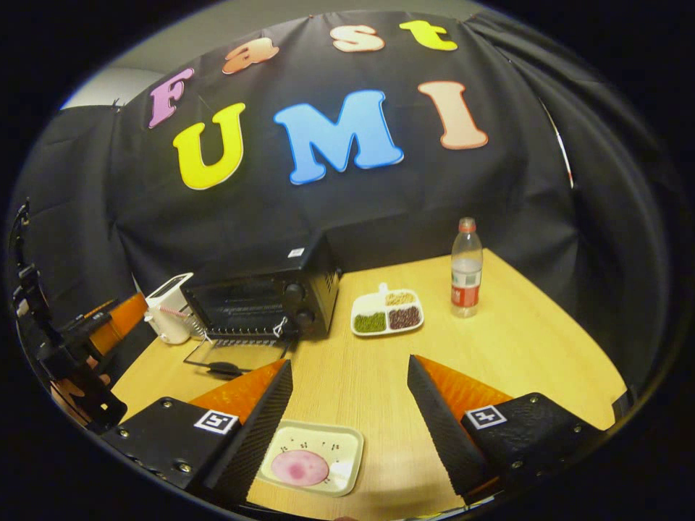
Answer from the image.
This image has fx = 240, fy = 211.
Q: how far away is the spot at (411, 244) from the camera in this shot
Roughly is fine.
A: 69 centimeters
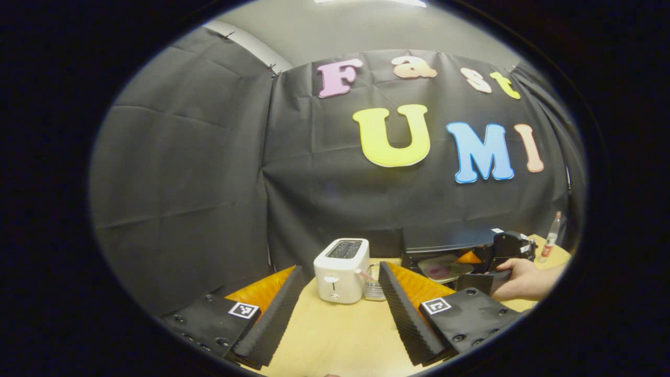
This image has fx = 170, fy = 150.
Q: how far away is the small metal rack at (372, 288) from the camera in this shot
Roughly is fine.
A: 41 centimeters
